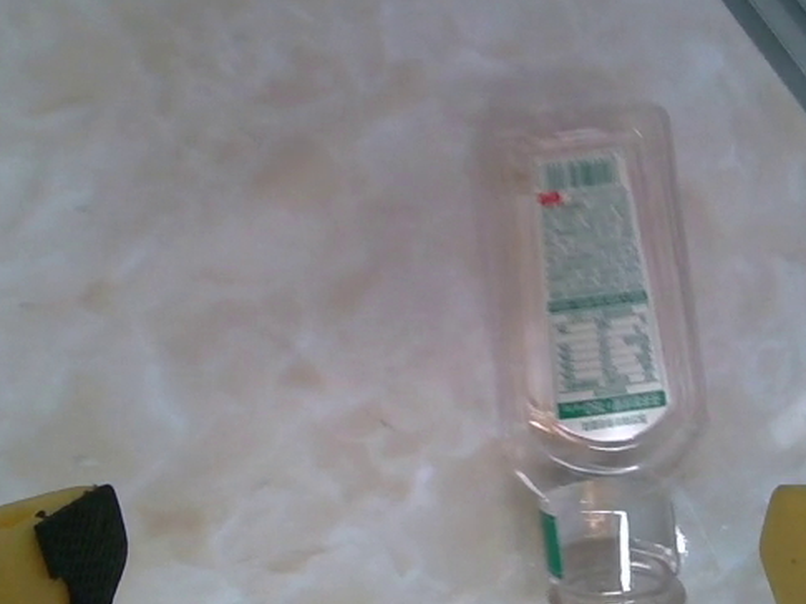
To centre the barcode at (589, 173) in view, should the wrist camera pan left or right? right
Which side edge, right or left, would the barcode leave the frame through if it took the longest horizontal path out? left
